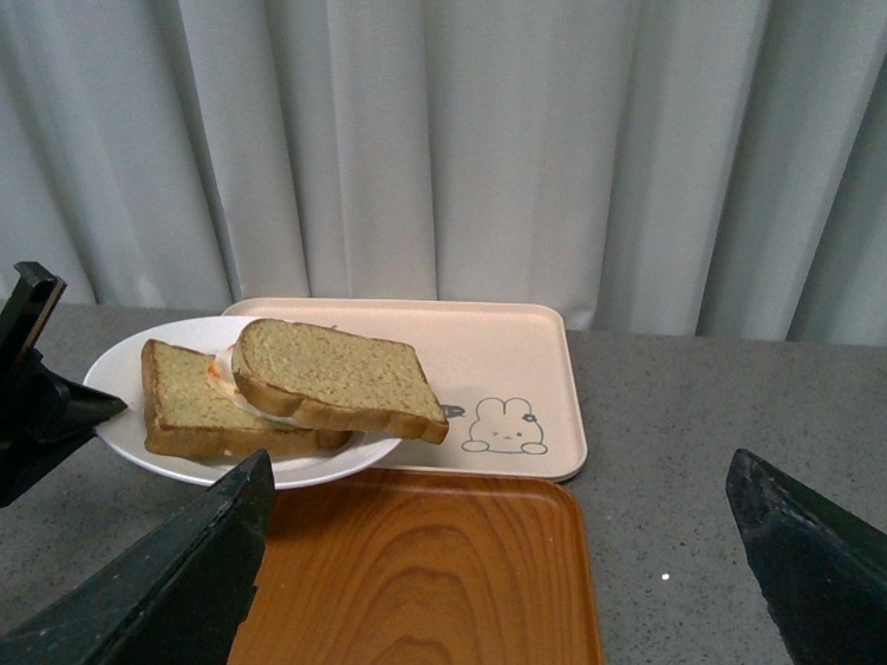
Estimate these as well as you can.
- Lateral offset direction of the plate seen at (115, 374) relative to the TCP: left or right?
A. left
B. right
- A
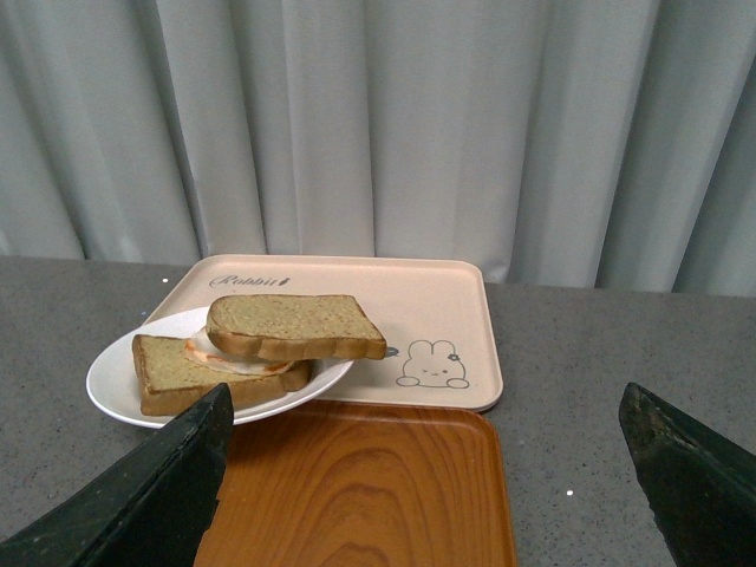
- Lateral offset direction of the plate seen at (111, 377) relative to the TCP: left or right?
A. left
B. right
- A
